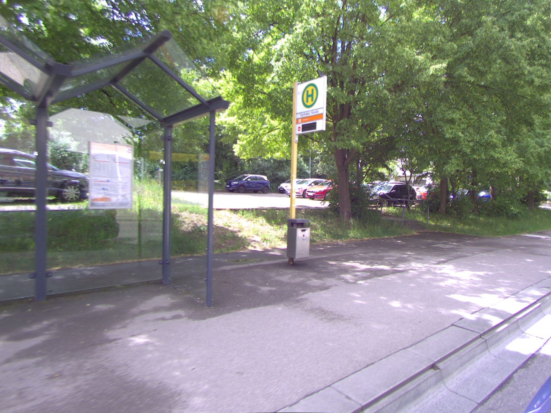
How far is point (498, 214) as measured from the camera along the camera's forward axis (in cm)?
2156

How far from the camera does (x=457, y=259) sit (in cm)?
748

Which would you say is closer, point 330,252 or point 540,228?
point 330,252

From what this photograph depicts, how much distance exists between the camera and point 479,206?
21898 millimetres

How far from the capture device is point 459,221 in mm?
16847

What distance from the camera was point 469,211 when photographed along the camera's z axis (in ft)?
70.2

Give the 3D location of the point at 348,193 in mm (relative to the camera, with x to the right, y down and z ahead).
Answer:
(3272, -536, 15134)

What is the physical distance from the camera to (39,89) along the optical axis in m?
3.47

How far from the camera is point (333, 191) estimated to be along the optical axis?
47.4 ft

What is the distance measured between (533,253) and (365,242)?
169 inches

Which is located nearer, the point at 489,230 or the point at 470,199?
the point at 489,230

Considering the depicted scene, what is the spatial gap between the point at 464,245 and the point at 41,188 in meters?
10.0

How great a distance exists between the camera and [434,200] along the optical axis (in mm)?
18696

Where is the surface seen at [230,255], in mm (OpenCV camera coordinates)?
(-951, 1015, 7412)

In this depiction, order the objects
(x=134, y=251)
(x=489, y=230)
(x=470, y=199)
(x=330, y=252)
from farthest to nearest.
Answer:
(x=470, y=199) → (x=489, y=230) → (x=330, y=252) → (x=134, y=251)

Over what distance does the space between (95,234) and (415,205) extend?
56.3 ft

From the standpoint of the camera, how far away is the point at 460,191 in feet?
63.2

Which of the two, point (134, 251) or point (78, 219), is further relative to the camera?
point (78, 219)

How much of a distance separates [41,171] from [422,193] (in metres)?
18.8

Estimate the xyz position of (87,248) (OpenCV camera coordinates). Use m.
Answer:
(-3.65, 0.79, 6.84)

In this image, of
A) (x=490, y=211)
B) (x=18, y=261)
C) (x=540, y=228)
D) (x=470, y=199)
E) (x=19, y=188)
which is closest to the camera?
(x=18, y=261)

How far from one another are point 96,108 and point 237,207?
8055 mm

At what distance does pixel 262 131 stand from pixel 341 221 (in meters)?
5.26
